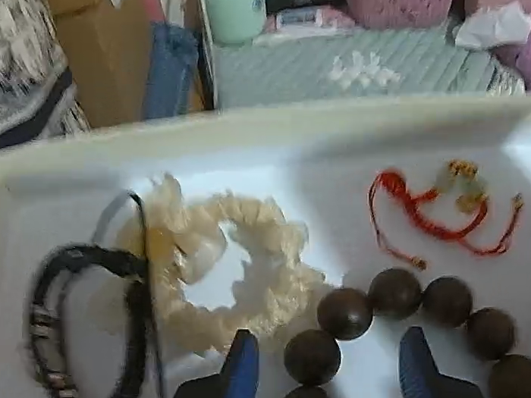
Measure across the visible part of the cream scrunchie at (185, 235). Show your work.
Physical size ≈ 5.2 cm
Edge pixels: (152, 268), (301, 251)
Size in pixels = √((301 - 152)² + (268 - 251)²) = 150 px
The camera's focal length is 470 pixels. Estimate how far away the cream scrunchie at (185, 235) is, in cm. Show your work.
Distance = focal length · physical size / size in pixels = 470 · 5.2 / 150 = 16.3 cm
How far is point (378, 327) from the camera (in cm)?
17.1
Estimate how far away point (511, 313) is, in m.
0.173
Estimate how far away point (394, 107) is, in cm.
18.7
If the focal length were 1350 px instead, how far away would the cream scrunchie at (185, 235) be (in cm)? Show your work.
Distance = focal length · physical size / size in pixels = 1350 · 5.2 / 150 = 46.8 cm
